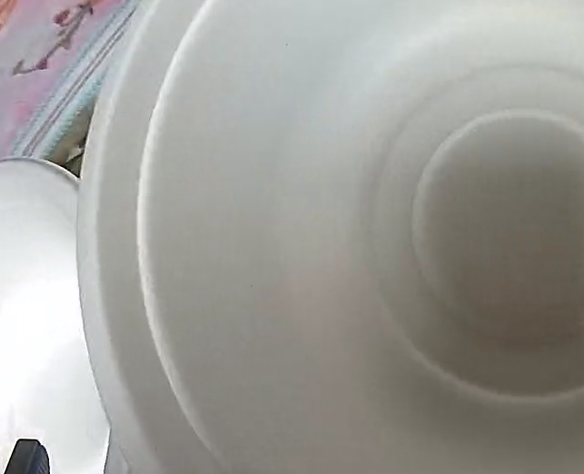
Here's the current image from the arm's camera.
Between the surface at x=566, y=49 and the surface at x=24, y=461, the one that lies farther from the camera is the surface at x=566, y=49.
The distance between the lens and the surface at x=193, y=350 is nine centimetres.
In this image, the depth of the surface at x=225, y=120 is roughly eleven centimetres.
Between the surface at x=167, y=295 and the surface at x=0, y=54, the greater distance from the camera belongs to the surface at x=0, y=54.
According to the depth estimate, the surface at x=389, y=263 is twelve centimetres from the camera.
